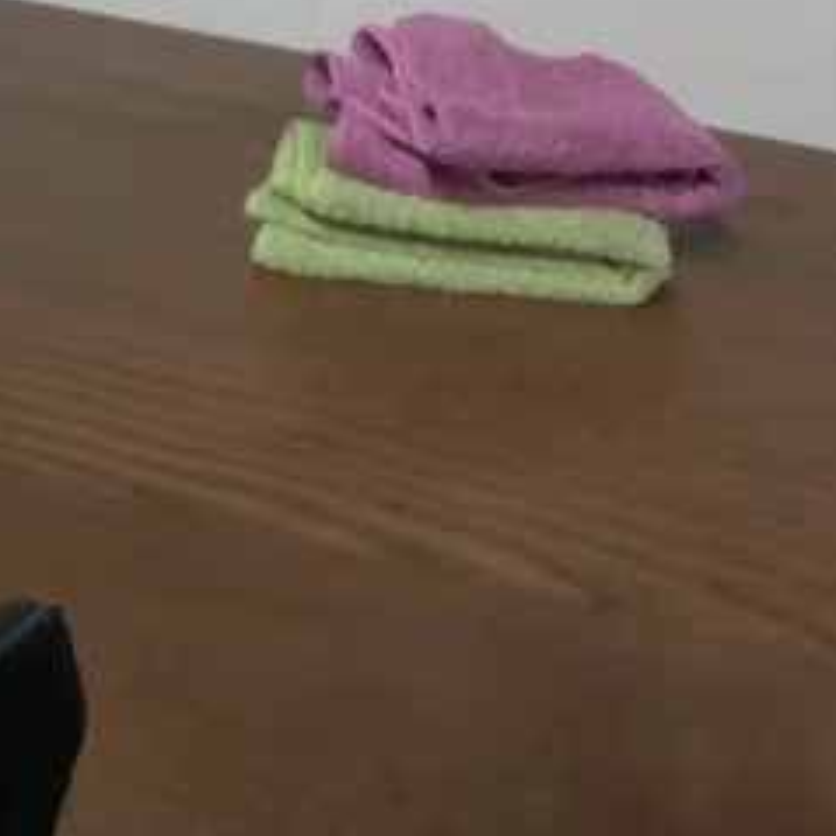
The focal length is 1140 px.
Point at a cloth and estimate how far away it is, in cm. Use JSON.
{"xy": [358, 232], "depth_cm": 43.7}
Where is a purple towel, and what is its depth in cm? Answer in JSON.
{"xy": [484, 124], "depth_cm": 42.0}
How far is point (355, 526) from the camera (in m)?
0.336
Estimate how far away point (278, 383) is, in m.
0.388
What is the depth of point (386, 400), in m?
0.388
